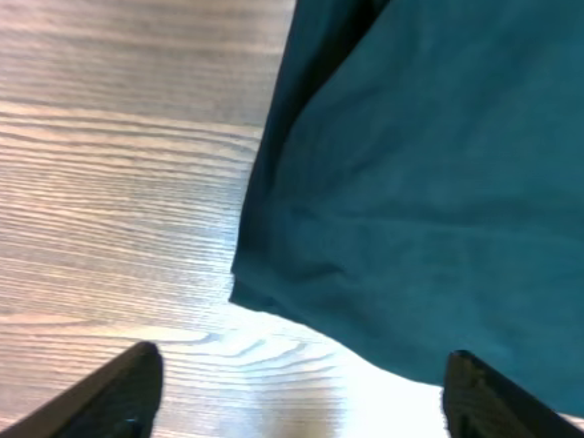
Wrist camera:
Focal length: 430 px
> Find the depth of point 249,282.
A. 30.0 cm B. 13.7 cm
A. 30.0 cm
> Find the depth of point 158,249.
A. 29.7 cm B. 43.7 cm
A. 29.7 cm
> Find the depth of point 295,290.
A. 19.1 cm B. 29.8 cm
B. 29.8 cm
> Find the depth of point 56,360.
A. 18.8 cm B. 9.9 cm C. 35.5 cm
C. 35.5 cm
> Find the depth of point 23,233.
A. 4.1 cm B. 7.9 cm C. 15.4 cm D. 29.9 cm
D. 29.9 cm
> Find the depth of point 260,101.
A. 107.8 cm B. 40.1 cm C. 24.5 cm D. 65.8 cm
C. 24.5 cm
